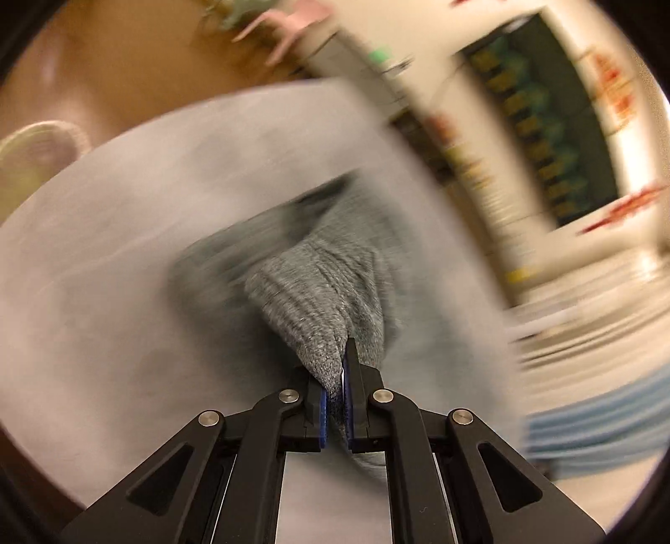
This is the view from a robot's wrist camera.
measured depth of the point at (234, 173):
0.264 metres.
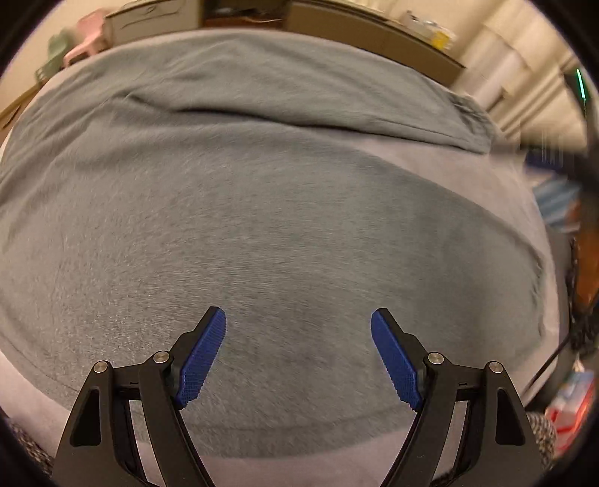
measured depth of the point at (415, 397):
0.061 metres.
